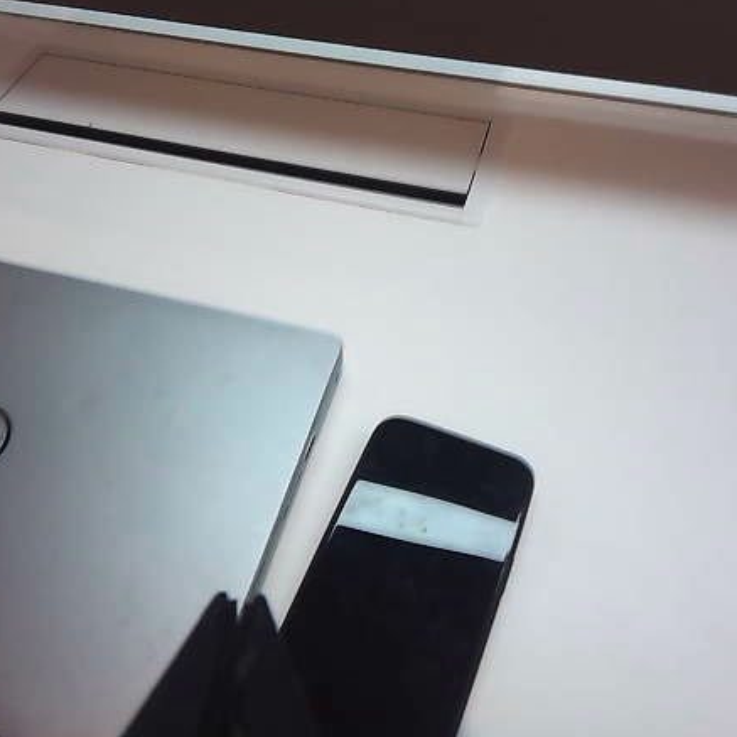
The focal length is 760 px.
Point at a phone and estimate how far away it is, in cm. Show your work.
Pixel: (390, 618)
Endpoints: (312, 558), (491, 618)
Span in the image = sqrt((491 - 312)**2 + (618 - 558)**2) = 189 px
Real span ~ 8.1 cm
Distance = focal length * real span / span in the image = 760 * 8.1 / 189 = 32.6 cm
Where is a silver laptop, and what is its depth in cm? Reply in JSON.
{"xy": [66, 457], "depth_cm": 37.6}
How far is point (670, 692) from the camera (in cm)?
31.5
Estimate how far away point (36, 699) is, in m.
0.307
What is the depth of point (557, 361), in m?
0.422
